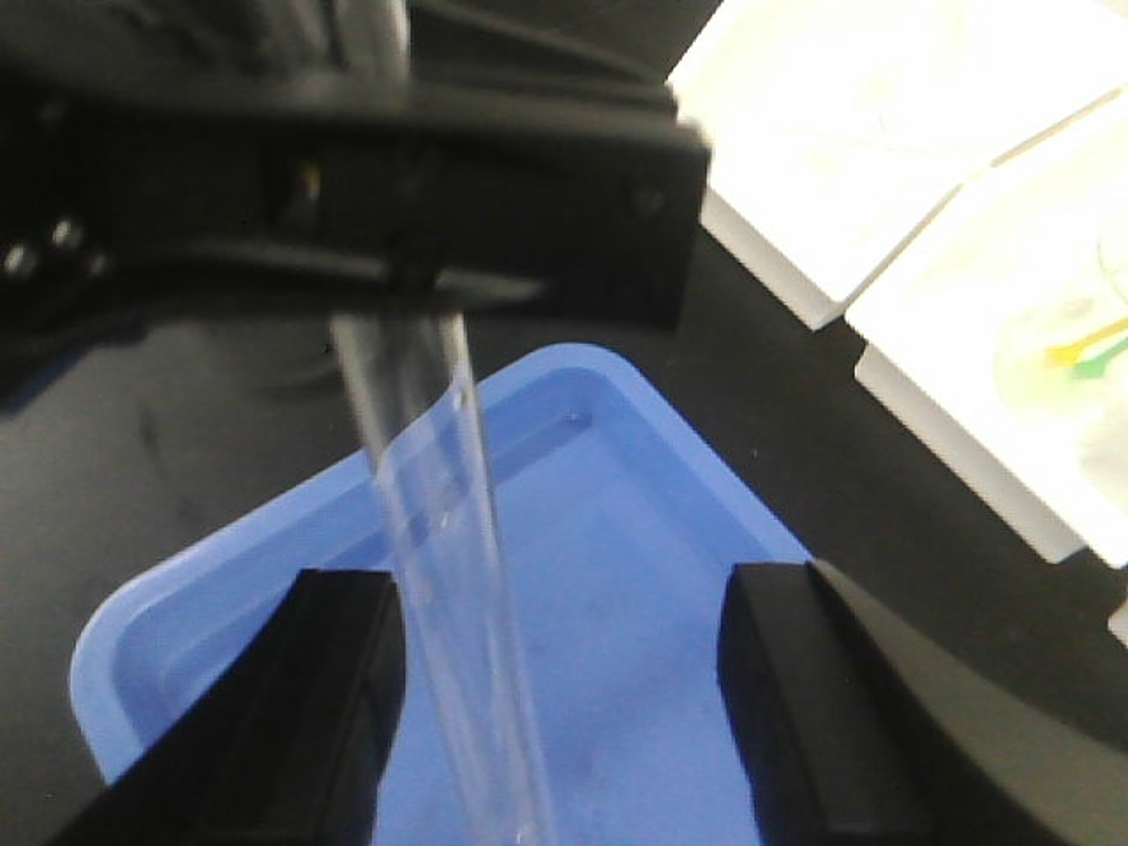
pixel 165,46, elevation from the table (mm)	312
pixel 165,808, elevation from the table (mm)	287
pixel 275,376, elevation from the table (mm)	0
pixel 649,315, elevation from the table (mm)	298
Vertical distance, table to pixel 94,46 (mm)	315
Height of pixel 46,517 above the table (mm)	0
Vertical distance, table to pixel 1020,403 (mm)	30
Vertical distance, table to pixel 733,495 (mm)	28
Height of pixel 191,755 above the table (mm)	283
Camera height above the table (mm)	370
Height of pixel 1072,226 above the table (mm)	56
